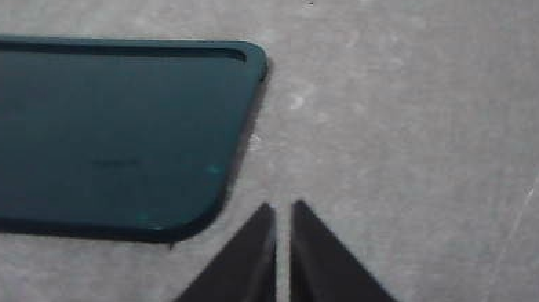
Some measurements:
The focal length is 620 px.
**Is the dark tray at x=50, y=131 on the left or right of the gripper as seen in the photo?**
Left.

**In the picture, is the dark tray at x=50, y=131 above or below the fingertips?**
Above.

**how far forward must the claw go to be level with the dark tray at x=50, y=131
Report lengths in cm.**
20.5 cm.

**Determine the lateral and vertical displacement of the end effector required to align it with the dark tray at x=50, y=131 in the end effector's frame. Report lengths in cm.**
Left: 12.7 cm, then down: 8.2 cm.

